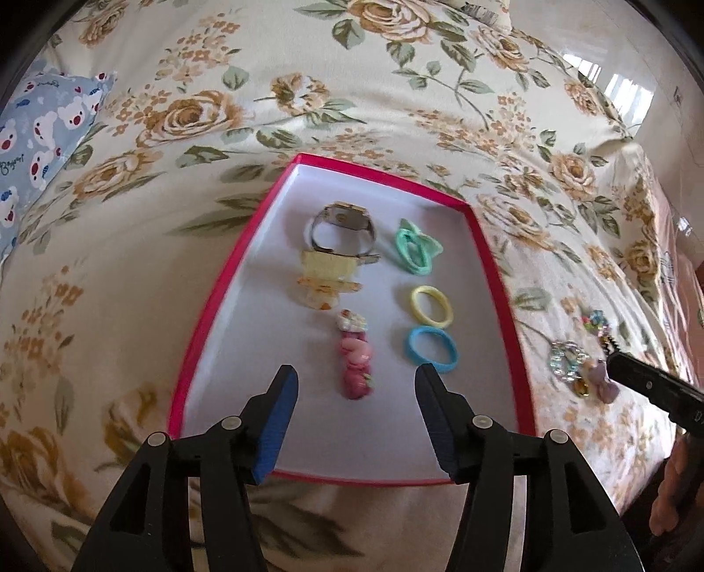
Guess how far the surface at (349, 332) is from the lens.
0.178m, roughly.
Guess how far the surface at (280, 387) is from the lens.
0.097m, roughly.
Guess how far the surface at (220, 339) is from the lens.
0.153m, roughly.
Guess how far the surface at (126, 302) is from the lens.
0.155m, roughly.
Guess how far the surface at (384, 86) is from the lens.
0.369m, roughly.
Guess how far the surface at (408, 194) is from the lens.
0.293m, roughly.
